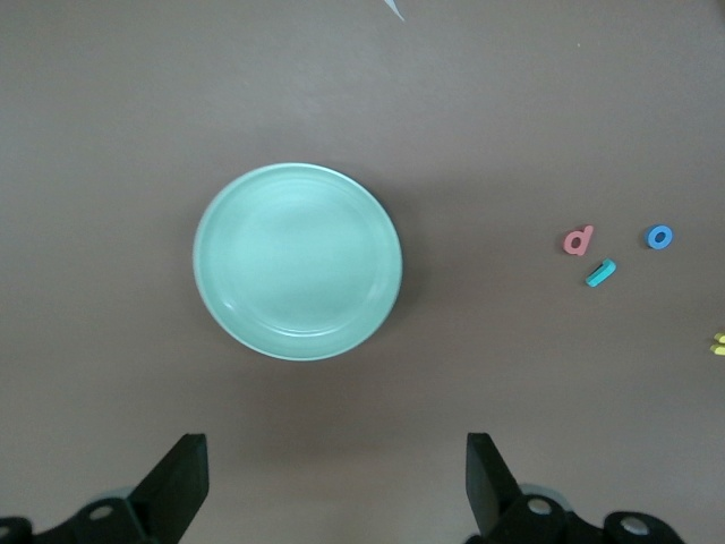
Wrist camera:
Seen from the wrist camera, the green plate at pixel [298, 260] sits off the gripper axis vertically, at 5.5 centimeters up.
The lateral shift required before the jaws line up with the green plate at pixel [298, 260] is 5.8 centimeters left.
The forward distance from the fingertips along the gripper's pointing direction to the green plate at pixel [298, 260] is 28.2 centimeters.
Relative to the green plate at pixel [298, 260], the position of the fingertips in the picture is lower.
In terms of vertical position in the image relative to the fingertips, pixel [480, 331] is further up.
